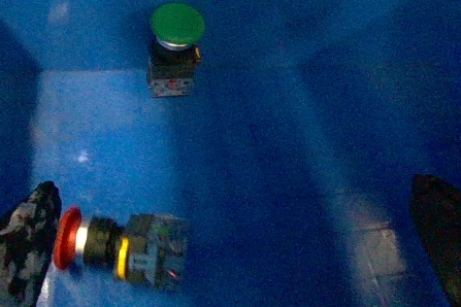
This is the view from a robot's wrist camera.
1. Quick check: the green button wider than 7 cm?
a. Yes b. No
b
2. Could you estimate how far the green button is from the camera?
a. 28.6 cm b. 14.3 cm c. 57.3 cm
a
